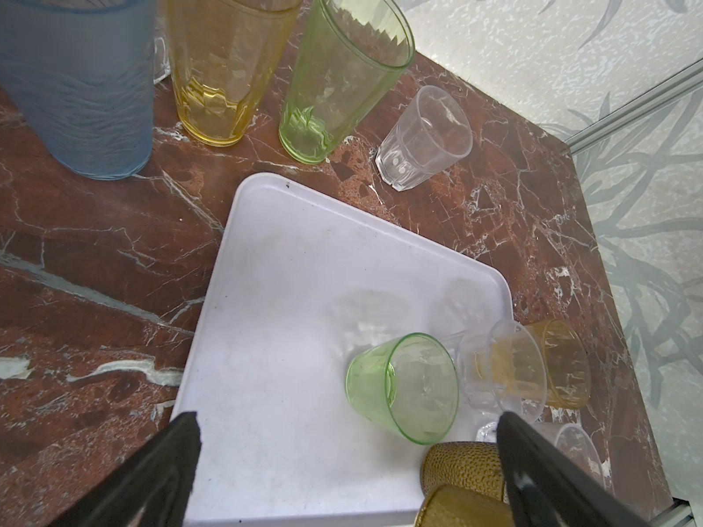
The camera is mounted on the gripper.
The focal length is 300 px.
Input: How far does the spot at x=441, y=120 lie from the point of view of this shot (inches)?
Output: It's about 14.1 inches away.
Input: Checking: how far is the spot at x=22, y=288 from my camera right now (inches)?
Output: Maybe 7.4 inches.
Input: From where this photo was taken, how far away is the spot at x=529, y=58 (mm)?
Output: Maybe 568 millimetres.
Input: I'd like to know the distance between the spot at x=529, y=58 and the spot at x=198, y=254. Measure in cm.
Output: I'd say 67.5 centimetres.
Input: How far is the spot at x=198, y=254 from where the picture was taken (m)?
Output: Close to 0.245 metres.
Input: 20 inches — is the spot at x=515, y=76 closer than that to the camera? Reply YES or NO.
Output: NO
